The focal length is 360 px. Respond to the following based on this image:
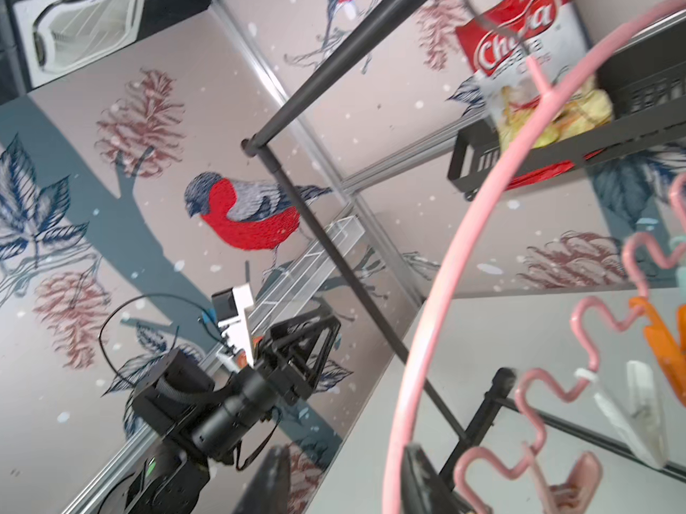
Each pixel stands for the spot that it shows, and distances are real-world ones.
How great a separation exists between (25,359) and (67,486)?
0.711 feet

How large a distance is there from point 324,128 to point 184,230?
43.8 centimetres

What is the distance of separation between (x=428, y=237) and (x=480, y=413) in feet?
1.52

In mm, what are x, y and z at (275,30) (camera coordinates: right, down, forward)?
(-160, -505, 849)

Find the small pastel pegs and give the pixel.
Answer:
(680,353)

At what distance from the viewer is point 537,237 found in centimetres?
82.1

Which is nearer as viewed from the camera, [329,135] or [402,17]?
[402,17]

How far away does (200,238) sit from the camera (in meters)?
0.81

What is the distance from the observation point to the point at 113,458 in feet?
2.17

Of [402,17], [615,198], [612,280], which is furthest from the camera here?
[612,280]

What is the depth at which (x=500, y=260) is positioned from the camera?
3.003ft

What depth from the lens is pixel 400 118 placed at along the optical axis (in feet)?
2.70

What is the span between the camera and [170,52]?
80.6 centimetres

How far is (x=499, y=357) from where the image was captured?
0.78 metres

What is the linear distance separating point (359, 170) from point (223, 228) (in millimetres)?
373

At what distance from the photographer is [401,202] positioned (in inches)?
38.65

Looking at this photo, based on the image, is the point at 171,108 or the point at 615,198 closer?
the point at 615,198

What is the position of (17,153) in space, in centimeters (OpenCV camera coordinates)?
(-58.0, -17.3, 63.1)
